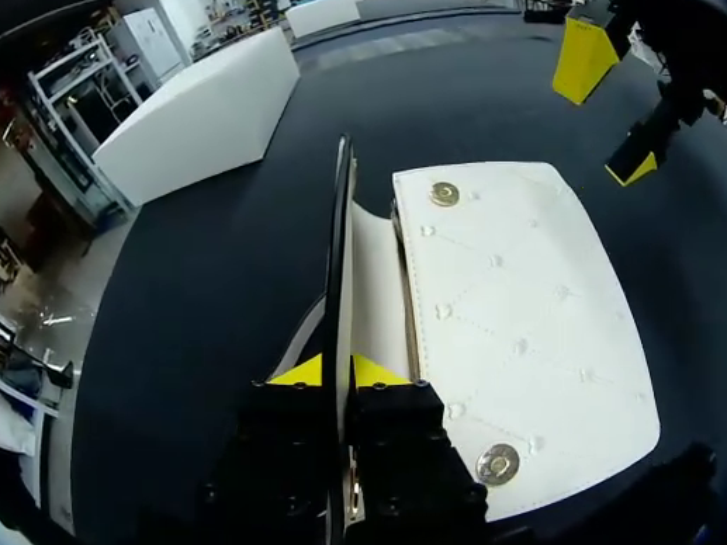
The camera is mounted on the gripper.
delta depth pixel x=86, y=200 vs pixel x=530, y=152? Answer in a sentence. Subtracting the depth of pixel x=530, y=152 from that of pixel x=86, y=200 gives 1.906 meters.
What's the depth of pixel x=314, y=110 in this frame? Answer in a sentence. In this image, the depth of pixel x=314, y=110 is roughly 0.456 meters.
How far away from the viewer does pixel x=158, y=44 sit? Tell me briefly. Along the camera's viewing axis, pixel x=158, y=44 is 2.623 meters out.
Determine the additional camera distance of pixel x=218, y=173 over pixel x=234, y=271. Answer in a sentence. Along the optical axis, pixel x=218, y=173 lies beyond pixel x=234, y=271 by 0.123 meters.
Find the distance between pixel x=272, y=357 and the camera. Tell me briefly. The distance between the lens and pixel x=272, y=357 is 0.221 meters.
